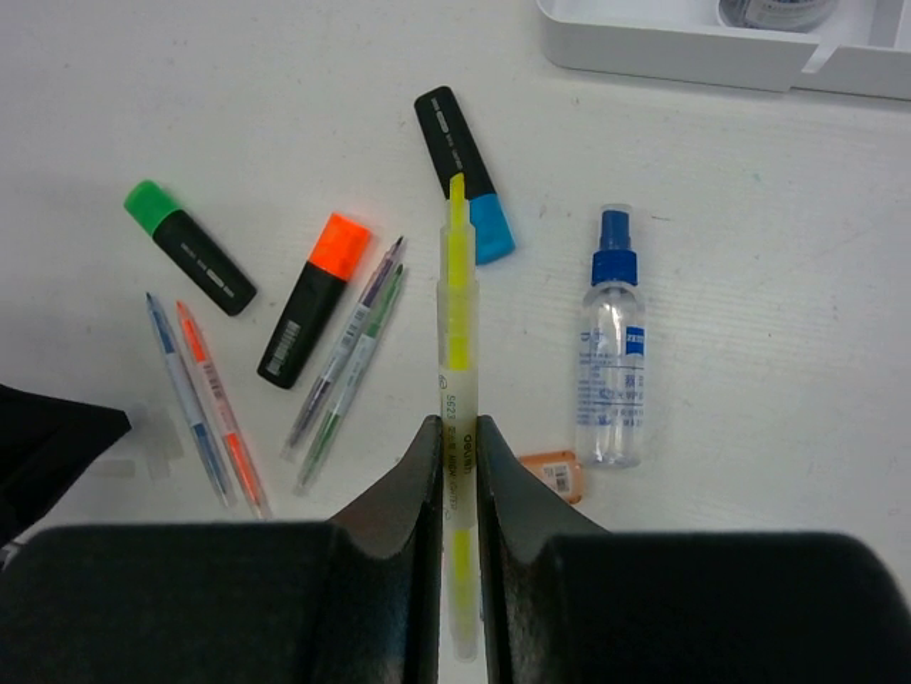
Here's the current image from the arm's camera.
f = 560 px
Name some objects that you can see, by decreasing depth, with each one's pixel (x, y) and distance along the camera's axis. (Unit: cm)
1. green highlighter: [154, 210]; 34.3 cm
2. orange pen: [246, 476]; 32.9 cm
3. orange highlighter: [325, 275]; 31.5 cm
4. blue highlighter: [449, 140]; 30.9 cm
5. clear bottle: [611, 389]; 26.7 cm
6. white plastic tray: [864, 49]; 24.9 cm

